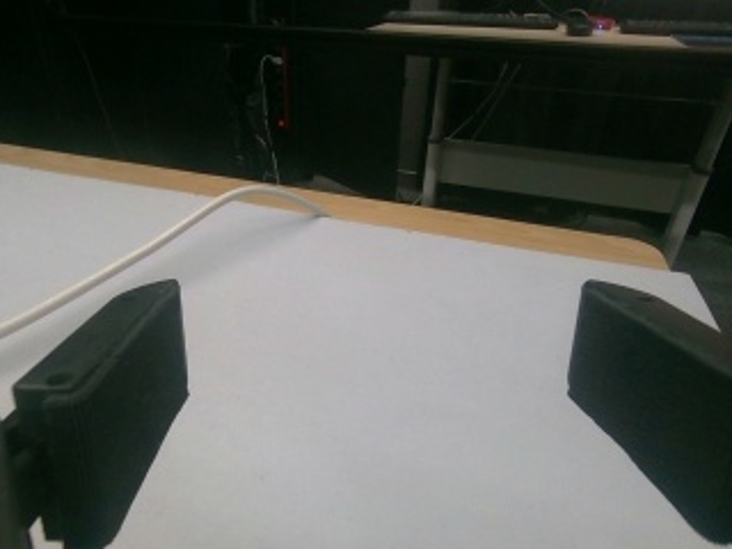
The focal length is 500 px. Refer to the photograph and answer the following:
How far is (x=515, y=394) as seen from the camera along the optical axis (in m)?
0.251

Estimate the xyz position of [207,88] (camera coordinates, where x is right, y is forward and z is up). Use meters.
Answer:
(-0.505, 1.530, 0.591)

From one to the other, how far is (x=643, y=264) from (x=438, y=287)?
0.650 feet

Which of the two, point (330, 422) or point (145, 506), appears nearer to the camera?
point (145, 506)

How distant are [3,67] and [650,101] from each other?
78.36 inches

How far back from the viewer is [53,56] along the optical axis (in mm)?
1256

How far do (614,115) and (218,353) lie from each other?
6.431 feet

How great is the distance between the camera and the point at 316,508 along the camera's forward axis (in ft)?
0.623

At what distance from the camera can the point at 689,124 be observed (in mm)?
1801

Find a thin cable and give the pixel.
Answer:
(67, 291)

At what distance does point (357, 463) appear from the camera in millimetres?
209

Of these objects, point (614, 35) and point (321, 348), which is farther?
point (614, 35)

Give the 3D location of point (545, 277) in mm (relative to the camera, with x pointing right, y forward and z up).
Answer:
(121, 350, -2)

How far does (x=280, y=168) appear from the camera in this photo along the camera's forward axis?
2134 millimetres

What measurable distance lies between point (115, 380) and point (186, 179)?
1.661 ft

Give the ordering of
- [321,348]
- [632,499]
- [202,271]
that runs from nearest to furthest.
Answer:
[632,499] → [321,348] → [202,271]

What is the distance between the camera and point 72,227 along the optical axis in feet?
1.233

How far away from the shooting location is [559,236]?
45.7cm
